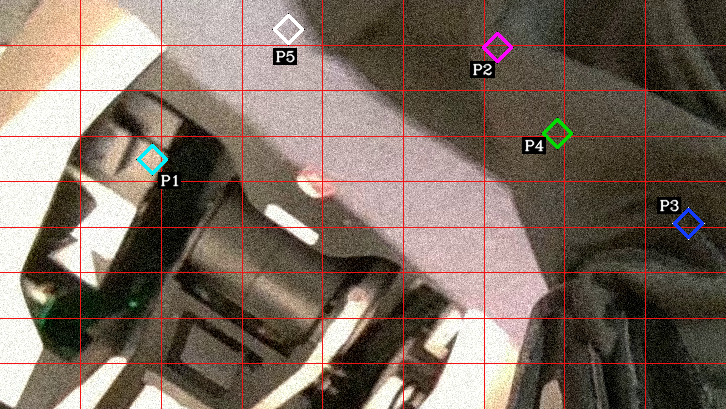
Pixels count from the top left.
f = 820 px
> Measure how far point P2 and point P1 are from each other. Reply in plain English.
They're about 22.5 inches apart.
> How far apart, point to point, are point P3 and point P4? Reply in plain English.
About 1.1 inches.
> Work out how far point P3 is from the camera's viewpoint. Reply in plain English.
Depth: 5.4 inches.
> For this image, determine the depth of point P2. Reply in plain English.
6.0 inches, roughly.
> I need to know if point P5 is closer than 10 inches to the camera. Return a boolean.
true
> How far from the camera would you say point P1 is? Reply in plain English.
Approximately 27.3 inches.
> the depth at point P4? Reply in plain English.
Maybe 5.8 inches.
